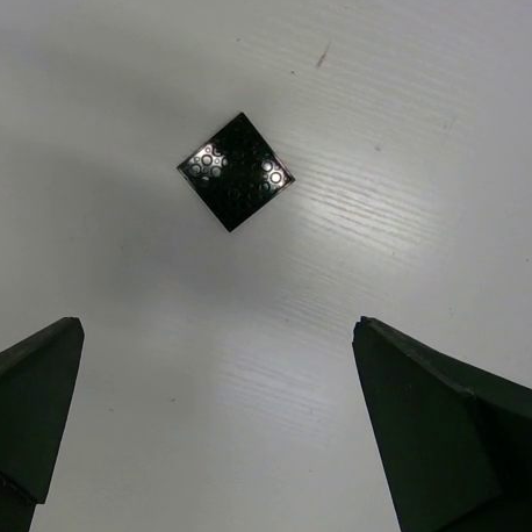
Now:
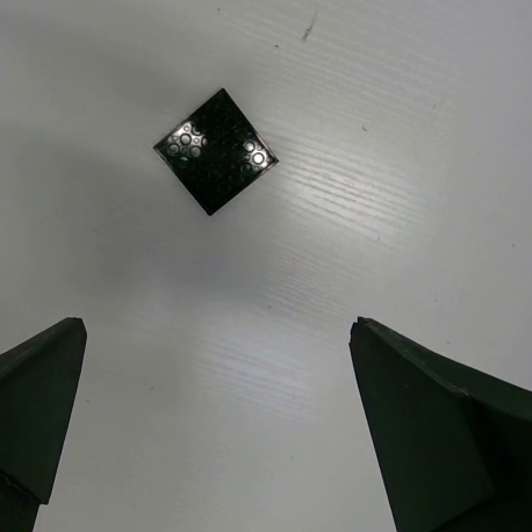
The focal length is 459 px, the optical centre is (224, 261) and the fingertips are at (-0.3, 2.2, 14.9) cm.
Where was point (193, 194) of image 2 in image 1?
[214, 211]
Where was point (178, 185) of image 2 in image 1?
[199, 203]
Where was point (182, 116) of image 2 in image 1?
[204, 139]
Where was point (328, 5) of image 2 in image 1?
[340, 33]
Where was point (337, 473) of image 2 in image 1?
[355, 487]
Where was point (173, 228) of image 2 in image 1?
[194, 243]
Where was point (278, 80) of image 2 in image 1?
[294, 104]
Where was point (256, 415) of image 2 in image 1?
[273, 427]
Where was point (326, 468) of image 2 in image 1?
[345, 482]
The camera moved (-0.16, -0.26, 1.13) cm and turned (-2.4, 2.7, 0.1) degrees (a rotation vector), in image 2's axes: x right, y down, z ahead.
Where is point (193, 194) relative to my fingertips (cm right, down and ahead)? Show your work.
Match in image 1: (214, 211)
Lens distortion: small
Corrected for the turn = (214, 211) rotated by (2.4, -2.7, -0.1) degrees = (192, 191)
Shift in y = 191 − 194 = -3 px, too small to triangulate
Estimated depth ≈ 24.8 cm
Right of the camera = (x − centre x) × depth / focal length = (193 − 224) × 24.8 / 459 = -1.7 cm
Down from the camera = (y − centre y) × depth / focal length = (194 − 261) × 24.8 / 459 = -3.6 cm
From the fingertips = (right, down, depth) − fingertips = (-1.7, -3.6, 24.8) − (-0.3, 2.2, 14.9) = (-1.4, -5.8, 9.9) cm
Would the fingertips close on that exact spot? no
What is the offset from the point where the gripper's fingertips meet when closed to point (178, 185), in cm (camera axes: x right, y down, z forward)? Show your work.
Match in image 1: (199, 203)
Lens distortion: small
Corrected for the turn = (199, 203) rotated by (2.4, -2.7, -0.1) degrees = (177, 183)
Shift in y = 183 − 185 = -2 px, too small to triangulate
Estimated depth ≈ 24.9 cm
Right of the camera = (x − centre x) × depth / focal length = (178 − 224) × 24.9 / 459 = -2.5 cm
Down from the camera = (y − centre y) × depth / focal length = (185 − 261) × 24.9 / 459 = -4.1 cm
From the fingertips = (right, down, depth) − fingertips = (-2.5, -4.1, 24.9) − (-0.3, 2.2, 14.9) = (-2.2, -6.3, 10.0) cm
Would the fingertips close on that exact spot? no
